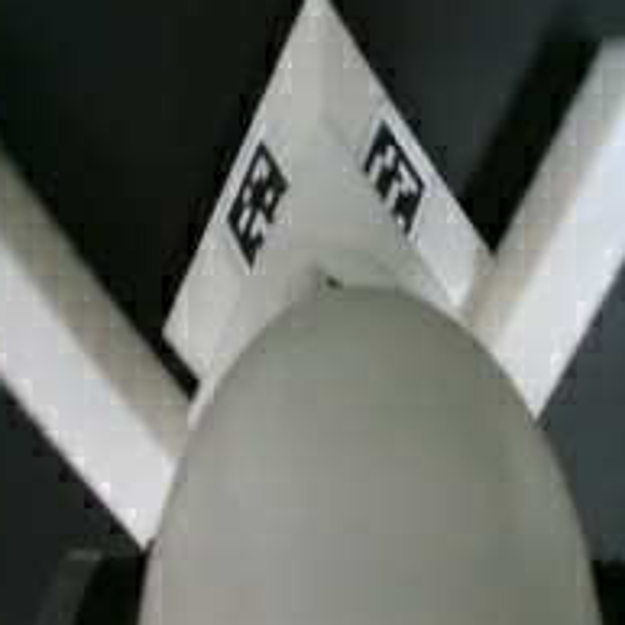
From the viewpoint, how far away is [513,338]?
0.160 meters

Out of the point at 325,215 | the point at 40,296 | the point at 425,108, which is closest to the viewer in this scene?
the point at 325,215

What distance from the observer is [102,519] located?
0.202 metres

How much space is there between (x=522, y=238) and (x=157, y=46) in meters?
0.131

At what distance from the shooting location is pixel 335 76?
169 mm

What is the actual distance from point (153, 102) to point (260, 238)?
0.159 feet

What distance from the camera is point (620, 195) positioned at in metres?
0.154

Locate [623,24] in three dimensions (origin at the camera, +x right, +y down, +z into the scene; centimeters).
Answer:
(10.8, -5.6, 17.7)

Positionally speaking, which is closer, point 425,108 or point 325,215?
point 325,215

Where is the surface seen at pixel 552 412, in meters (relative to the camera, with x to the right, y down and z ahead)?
(0.093, 0.022, 0.197)

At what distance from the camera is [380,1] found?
0.578 ft

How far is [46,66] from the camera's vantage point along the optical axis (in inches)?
7.06

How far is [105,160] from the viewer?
0.602 ft

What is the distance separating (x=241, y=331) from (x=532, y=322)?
92 mm

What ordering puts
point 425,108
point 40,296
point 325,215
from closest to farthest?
point 325,215 → point 40,296 → point 425,108

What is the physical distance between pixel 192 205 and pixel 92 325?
41 mm

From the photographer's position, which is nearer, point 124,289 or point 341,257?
point 341,257

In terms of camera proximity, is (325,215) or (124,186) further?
(124,186)

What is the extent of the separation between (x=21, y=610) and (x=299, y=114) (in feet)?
0.517

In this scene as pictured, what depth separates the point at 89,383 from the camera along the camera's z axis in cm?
16.5

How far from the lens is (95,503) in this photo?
20.1 centimetres

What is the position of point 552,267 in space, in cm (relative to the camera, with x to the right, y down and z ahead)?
(7.4, -0.8, 15.7)

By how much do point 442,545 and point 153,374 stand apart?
0.133 meters
